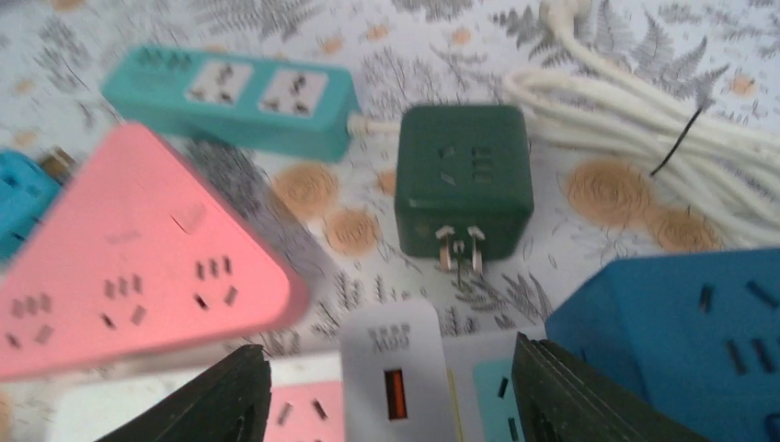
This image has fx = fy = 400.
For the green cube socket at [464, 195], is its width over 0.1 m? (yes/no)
no
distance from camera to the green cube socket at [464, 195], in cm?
15.7 cm.
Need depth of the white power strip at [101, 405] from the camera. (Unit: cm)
It's about 15.7 cm away.
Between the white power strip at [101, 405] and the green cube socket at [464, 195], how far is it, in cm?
Looks like 16.8 cm.
